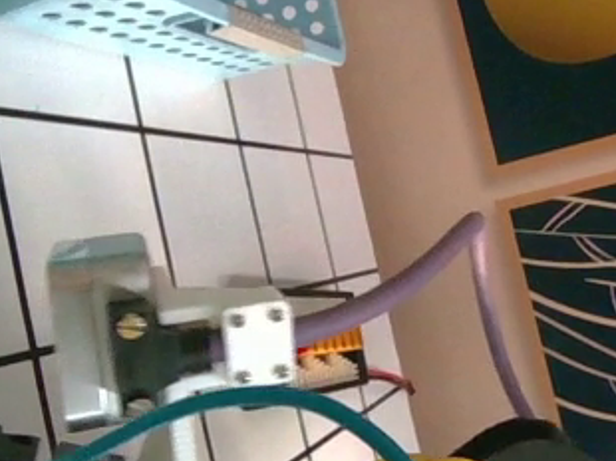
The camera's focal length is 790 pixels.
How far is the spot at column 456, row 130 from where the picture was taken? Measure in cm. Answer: 71.9cm
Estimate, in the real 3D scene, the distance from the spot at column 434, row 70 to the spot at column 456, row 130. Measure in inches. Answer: 2.4in
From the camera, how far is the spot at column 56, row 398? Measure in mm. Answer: 331mm
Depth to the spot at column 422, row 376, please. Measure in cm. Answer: 73.4cm
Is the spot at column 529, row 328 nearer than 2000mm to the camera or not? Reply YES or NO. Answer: YES
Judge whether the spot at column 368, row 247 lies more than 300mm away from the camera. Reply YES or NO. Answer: YES
